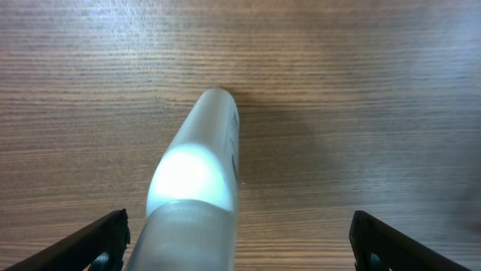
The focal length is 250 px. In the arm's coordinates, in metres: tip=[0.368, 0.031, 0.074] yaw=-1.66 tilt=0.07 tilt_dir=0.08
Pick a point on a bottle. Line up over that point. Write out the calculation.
Bottle: at (186, 242)
Where the gripper would land: (242, 137)
Error right in the image ≈ -0.014 m
Error up in the image ≈ 0.017 m, ignoring height (the point only appears below the landing spot because of the viewpoint)
Image right, in the arm's axes = (cos(yaw), sin(yaw)) = (cos(-1.66), sin(-1.66)) = (-0.089, -0.996)
Image up, in the arm's axes = (-sin(yaw), cos(yaw)) = (0.996, -0.089)
Move = error right · image right + error up · image up = -0.014 · (-0.089, -0.996) + 0.017 · (0.996, -0.089) = (0.018, 0.012) m
Goal = tip + move = (0.368, 0.031) + (0.018, 0.012) = (0.386, 0.043) m
Distance to move = √(0.018² + 0.012²) = 0.022 m
Lined up to begin with (within 0.02 m)? 0.022 ≥ 0.02, so no
